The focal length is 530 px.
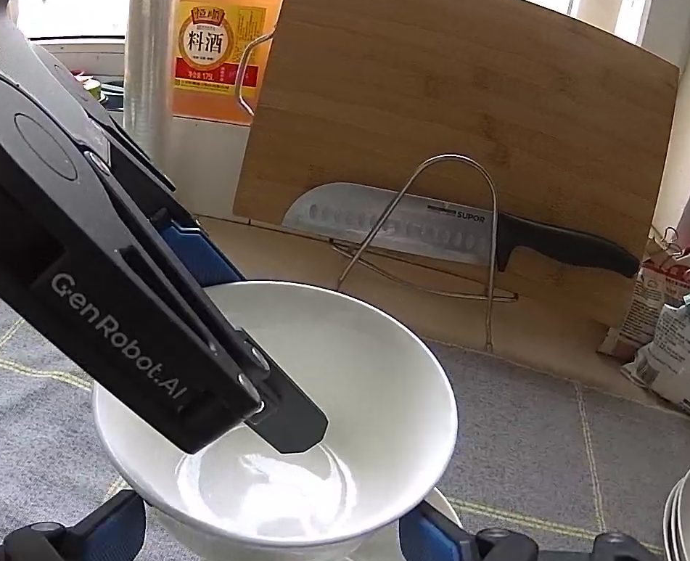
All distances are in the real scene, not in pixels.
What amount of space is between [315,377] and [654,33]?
56.4 centimetres

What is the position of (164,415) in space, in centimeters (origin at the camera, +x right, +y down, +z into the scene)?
(-3.2, 2.4, 9.0)

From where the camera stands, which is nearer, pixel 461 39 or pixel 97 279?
pixel 97 279

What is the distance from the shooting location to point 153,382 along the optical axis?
0.286 ft

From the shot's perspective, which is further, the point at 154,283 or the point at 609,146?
the point at 609,146

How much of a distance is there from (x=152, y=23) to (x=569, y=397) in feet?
1.547

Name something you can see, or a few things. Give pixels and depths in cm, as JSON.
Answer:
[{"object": "white bowl", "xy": [364, 373], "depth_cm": 17.2}]

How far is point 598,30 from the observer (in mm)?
402

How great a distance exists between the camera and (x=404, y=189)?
1.359ft

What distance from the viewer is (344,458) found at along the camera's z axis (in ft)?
0.542

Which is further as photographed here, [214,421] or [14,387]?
[14,387]

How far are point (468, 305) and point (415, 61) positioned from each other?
0.744 ft

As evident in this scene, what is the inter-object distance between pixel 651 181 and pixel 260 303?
0.395m

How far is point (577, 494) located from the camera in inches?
12.87

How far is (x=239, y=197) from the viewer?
0.449 m

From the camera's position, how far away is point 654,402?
17.20 inches

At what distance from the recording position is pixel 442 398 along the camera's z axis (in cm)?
14.7

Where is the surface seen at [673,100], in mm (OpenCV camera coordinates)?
(297, -173, 402)
